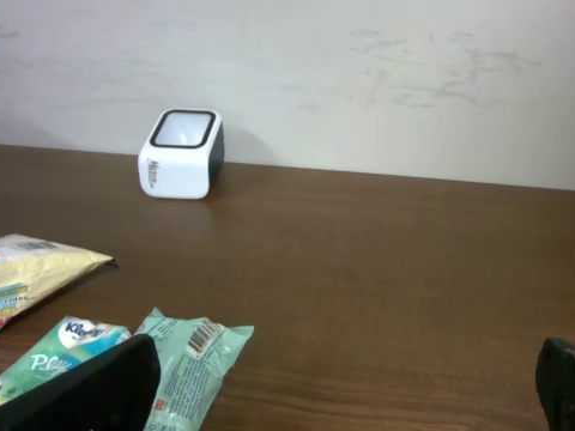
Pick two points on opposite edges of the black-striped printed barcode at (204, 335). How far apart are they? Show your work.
True size ≈ 2.3 cm
Edge pixels: (191, 351), (214, 324)
Size in the image = √((214 − 191)² + (351 − 324)²) = 35 px
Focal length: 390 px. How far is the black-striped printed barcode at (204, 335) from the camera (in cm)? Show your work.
Depth = focal length × true size / size in the image = 390 × 2.3 / 35 = 25.6 cm
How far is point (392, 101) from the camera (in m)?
0.579
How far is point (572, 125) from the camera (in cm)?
57.8
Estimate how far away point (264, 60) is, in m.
0.563
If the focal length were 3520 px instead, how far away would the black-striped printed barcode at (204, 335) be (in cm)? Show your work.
Depth = focal length × true size / size in the image = 3520 × 2.3 / 35 = 231.3 cm
